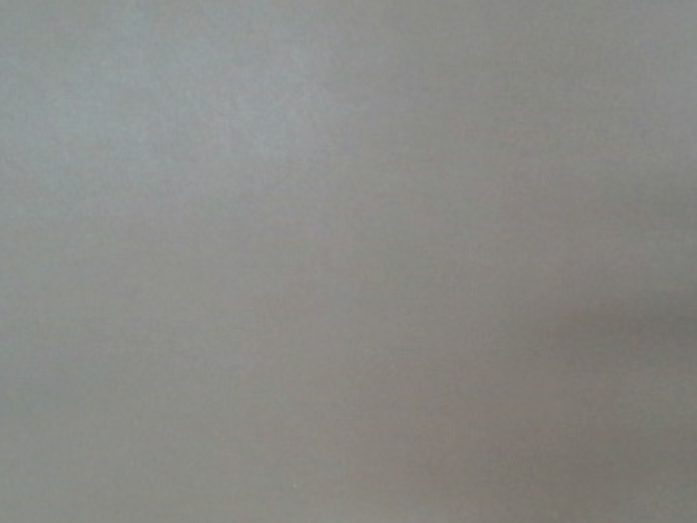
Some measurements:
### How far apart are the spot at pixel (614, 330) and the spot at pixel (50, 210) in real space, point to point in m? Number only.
0.449

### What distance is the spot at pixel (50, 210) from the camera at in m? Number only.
0.633

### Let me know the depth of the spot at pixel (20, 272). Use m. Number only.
0.645

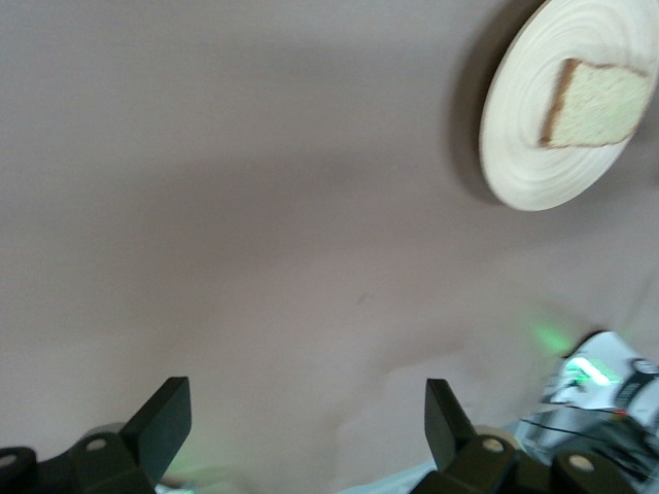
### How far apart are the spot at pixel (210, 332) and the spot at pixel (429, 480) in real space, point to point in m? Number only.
0.477

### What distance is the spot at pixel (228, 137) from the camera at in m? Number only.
0.416

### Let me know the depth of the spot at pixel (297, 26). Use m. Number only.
0.392

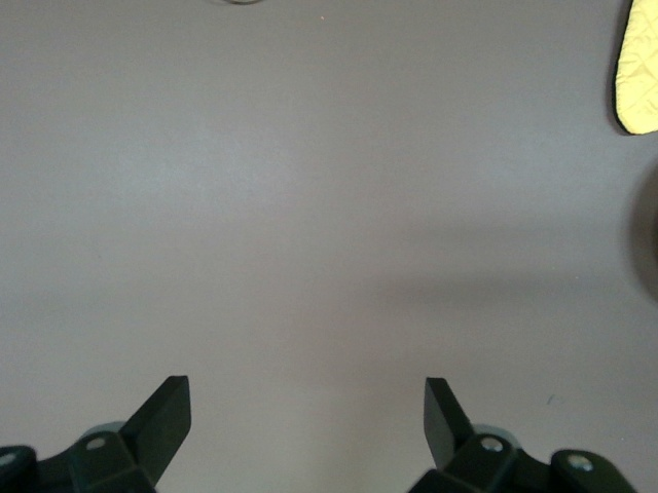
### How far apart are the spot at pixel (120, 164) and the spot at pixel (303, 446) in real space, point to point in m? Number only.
0.533

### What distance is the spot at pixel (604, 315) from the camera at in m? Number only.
0.619

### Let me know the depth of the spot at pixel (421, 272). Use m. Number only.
0.613

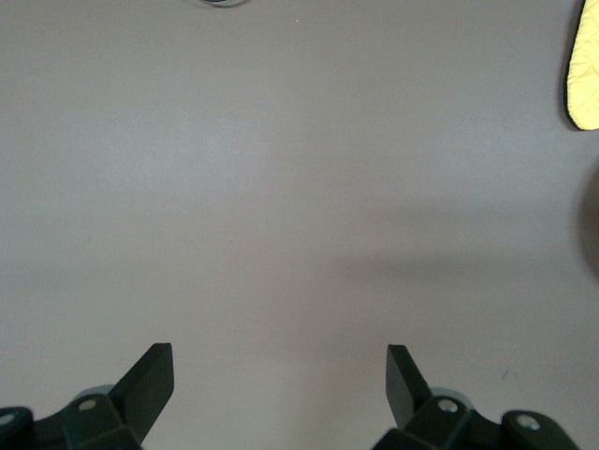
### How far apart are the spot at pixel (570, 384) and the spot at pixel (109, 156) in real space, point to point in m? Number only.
0.878

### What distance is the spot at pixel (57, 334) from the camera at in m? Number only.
0.635

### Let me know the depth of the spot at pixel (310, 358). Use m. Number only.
0.632

